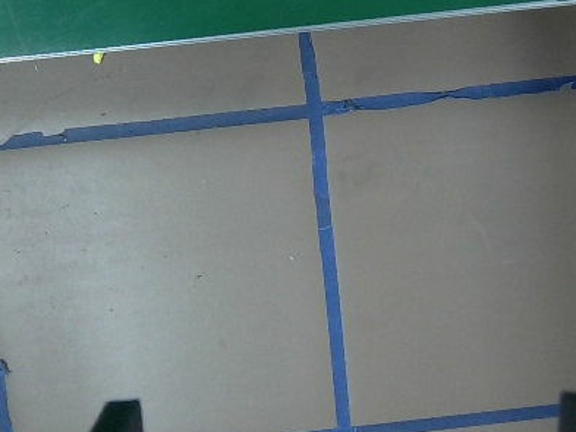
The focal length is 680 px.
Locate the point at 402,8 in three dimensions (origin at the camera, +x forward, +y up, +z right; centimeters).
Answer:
(39.0, 12.2, 6.7)

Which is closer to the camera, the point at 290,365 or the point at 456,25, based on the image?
the point at 456,25

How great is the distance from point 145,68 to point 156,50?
0.014 m

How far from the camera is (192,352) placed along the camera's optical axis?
1.663ft

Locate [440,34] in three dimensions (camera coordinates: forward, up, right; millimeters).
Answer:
(466, 127, 107)

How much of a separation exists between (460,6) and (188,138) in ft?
0.671

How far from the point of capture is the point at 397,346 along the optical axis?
50.8 centimetres

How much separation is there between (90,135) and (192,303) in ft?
0.463

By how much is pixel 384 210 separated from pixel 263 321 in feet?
0.395

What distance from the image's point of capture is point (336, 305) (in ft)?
1.645

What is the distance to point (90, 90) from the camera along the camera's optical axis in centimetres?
47.0

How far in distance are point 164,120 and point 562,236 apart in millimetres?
298

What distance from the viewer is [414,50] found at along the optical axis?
0.468 m

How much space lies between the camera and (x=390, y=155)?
481mm

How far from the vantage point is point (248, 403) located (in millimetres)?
515

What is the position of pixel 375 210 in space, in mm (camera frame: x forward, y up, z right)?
(488, 4, 63)

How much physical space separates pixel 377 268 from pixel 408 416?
0.117 m

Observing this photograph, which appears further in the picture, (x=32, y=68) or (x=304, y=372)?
(x=304, y=372)

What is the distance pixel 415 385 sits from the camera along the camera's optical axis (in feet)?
1.687

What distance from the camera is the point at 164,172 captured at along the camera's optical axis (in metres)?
0.481
